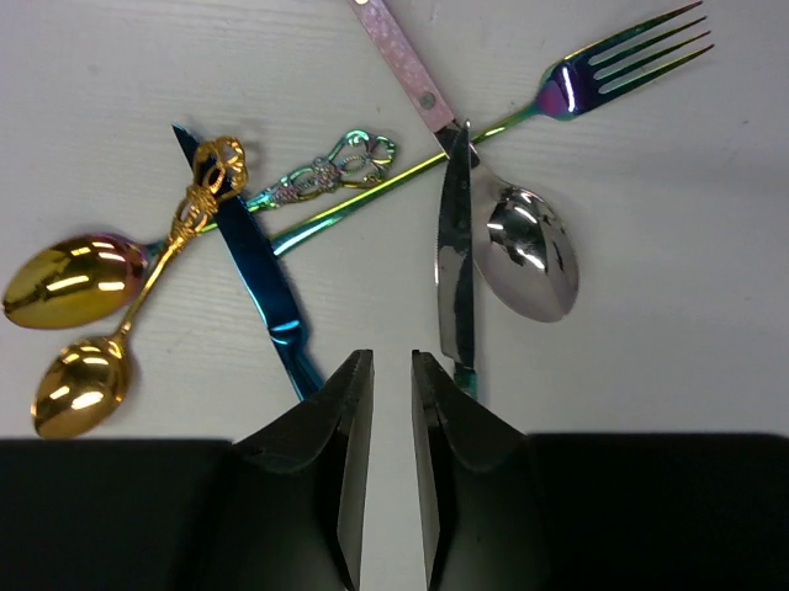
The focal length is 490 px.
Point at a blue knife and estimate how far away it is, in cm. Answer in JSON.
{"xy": [248, 243], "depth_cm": 23.3}
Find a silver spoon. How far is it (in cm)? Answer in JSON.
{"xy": [524, 253], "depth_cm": 20.4}
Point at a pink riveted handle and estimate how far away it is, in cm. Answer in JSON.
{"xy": [385, 31], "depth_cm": 19.3}
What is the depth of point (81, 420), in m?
0.263
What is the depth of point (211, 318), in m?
0.256
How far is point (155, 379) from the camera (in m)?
0.276
